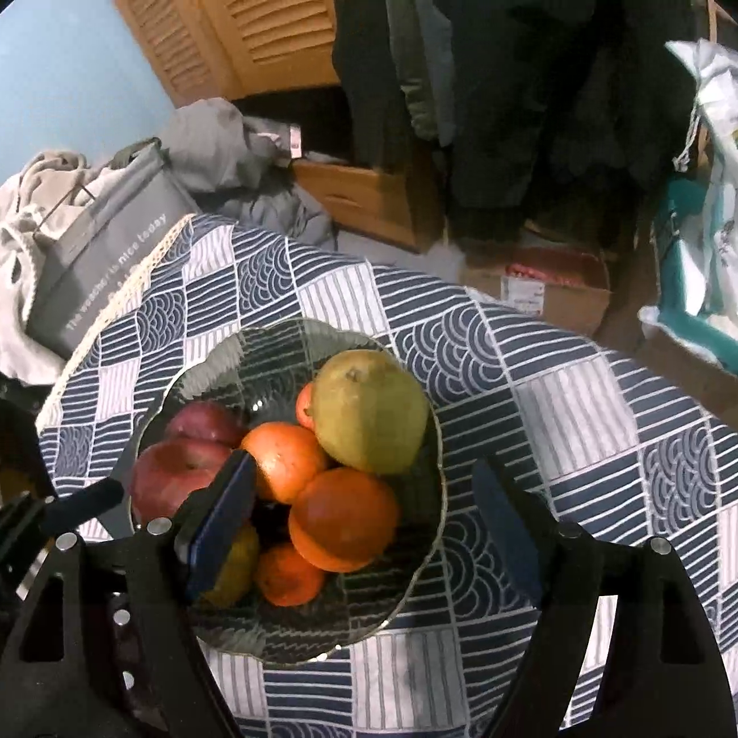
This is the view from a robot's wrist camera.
<question>i need the depth for the red apple located at [177, 467]
Report lengths in millimeters. A rough figure will do. Format: JSON</question>
<answer>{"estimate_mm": 159}</answer>
<question>Farther one, the yellow fruit located at [369, 408] or the bowl? Format: JSON</question>
<answer>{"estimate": "bowl"}</answer>
<question>How far do you reckon the red apple located at [177, 467] is from the bowl located at [256, 370]? Report lengths in millimeters. A rough figure will do. Format: JSON</question>
<answer>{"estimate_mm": 145}</answer>
<question>Can you estimate how wide the yellow fruit located at [369, 408] actually is? Report lengths in millimeters. A rough figure will do. Format: JSON</question>
<answer>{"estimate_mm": 61}</answer>
